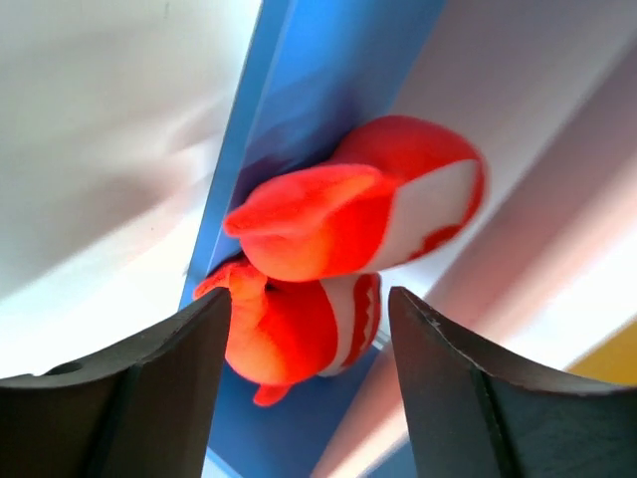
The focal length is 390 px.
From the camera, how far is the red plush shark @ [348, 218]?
Close to 19.4 centimetres.
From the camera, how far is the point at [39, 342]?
Close to 14.7 centimetres.
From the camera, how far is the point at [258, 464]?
Close to 29.6 centimetres.
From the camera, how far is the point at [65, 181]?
Close to 11.4 centimetres.
